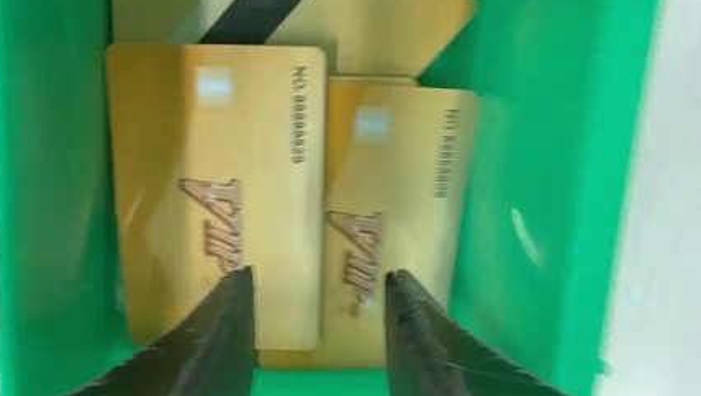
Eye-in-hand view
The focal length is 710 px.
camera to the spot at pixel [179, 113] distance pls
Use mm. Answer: 181
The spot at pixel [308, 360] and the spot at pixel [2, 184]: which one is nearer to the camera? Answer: spot at pixel [2, 184]
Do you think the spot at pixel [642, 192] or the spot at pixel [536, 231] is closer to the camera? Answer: spot at pixel [536, 231]
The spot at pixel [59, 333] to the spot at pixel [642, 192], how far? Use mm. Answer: 163
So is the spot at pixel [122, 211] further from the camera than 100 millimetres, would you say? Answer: Yes.
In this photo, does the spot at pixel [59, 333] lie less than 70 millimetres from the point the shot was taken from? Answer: No.
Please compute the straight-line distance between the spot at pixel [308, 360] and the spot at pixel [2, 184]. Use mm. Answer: 109
